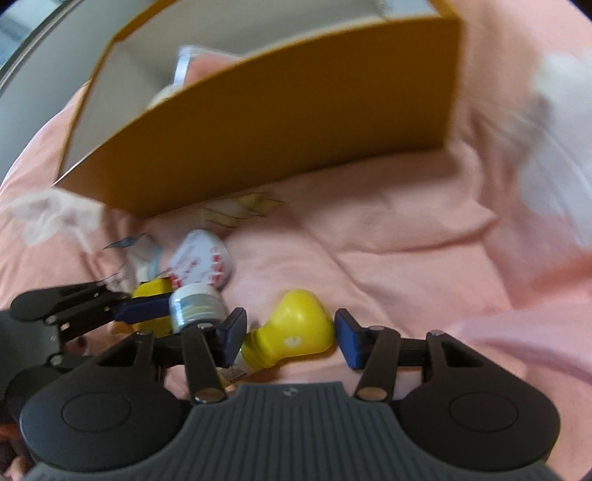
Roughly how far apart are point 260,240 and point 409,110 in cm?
13.8

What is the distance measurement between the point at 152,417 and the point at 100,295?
0.16 m

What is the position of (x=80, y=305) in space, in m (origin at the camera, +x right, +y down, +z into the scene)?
(-0.144, 0.039, 0.146)

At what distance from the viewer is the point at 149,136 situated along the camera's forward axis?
0.14m

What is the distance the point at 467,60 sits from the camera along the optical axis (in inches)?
4.84

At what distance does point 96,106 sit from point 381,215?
28.7cm

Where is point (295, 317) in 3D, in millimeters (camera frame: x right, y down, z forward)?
(2, 34, 132)

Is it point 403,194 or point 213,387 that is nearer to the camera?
point 213,387

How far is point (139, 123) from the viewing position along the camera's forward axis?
0.417 feet

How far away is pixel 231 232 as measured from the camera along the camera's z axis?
0.22 metres

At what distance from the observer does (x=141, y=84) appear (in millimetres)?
265

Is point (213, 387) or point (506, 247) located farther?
point (506, 247)

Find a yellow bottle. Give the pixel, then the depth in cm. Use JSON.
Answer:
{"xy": [296, 333], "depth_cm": 13.0}

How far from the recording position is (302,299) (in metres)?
0.14

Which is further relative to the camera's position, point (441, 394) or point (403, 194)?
point (403, 194)

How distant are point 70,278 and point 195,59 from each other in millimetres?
231

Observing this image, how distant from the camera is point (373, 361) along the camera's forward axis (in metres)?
0.07

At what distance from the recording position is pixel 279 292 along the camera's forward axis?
19.0 centimetres
